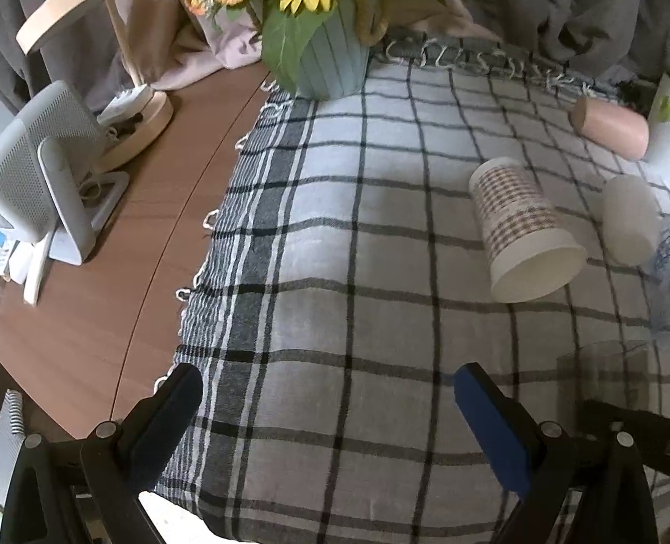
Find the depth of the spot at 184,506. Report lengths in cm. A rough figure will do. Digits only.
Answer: 15
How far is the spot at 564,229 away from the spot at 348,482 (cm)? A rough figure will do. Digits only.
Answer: 21
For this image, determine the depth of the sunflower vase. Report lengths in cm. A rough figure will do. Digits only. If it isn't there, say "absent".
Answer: 29
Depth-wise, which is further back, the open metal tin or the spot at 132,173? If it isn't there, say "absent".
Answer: absent
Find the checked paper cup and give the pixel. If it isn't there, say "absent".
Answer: 521,229
